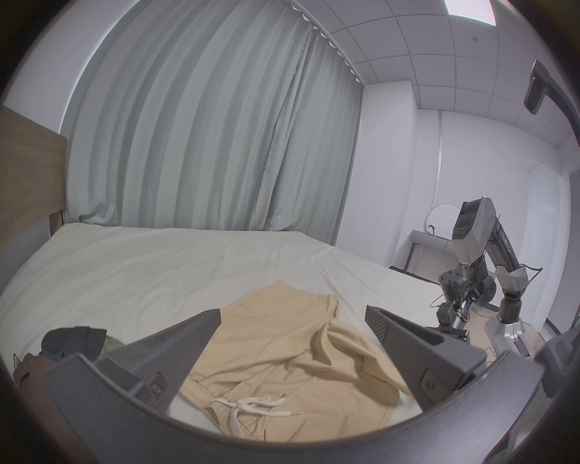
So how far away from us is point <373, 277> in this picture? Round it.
81cm
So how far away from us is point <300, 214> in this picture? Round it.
175cm
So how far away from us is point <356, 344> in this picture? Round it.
28cm
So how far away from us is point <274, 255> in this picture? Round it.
86cm
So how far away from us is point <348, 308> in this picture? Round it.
47cm
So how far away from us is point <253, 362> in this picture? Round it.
20cm
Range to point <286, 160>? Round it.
137cm
